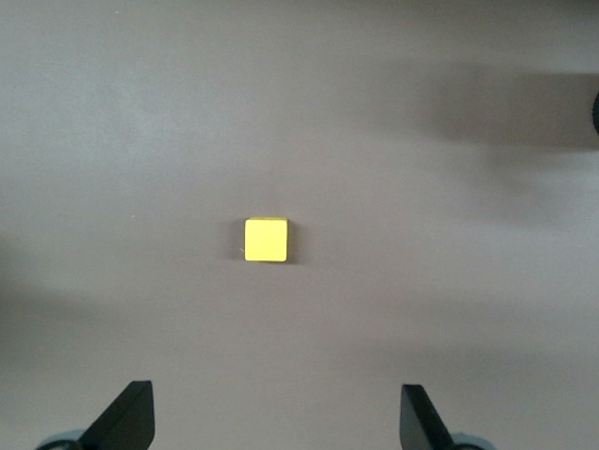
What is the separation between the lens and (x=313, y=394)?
0.567 m

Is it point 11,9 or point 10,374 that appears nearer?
point 11,9

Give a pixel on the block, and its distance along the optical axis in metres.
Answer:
(266, 241), 0.500 metres

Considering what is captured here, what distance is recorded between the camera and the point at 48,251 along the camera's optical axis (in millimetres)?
561

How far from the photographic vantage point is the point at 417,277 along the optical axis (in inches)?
21.72

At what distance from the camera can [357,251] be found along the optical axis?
55.1 centimetres

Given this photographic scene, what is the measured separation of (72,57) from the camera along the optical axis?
542 mm

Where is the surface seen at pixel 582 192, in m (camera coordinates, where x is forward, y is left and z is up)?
(0.538, -0.368, 0.043)

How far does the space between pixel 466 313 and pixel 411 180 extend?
7.60 inches

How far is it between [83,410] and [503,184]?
2.113 feet

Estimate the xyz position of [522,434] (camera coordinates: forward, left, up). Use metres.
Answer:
(0.563, -0.310, -0.291)

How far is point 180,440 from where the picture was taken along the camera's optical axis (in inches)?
22.69

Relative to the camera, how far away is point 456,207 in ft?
1.785

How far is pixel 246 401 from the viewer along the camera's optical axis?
22.42 inches

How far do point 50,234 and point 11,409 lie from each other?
253mm

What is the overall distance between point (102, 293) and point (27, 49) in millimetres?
323

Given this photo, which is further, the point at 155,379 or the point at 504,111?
the point at 155,379
